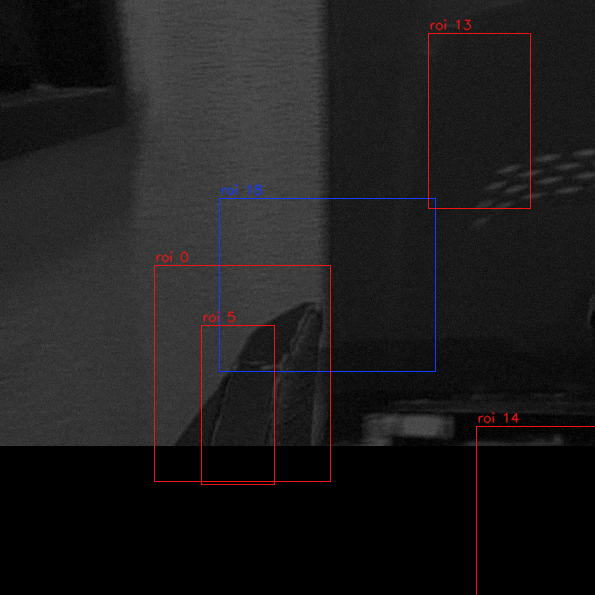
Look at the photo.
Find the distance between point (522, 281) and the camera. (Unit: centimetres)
38cm
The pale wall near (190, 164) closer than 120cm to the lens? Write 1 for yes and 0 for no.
1
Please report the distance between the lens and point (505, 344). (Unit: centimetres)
39cm
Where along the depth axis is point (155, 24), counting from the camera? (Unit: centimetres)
51cm
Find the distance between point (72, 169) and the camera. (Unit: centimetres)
45cm
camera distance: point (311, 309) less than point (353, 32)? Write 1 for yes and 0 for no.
1
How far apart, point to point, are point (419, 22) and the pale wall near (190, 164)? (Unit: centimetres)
22cm
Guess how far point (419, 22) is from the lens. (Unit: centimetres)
36cm
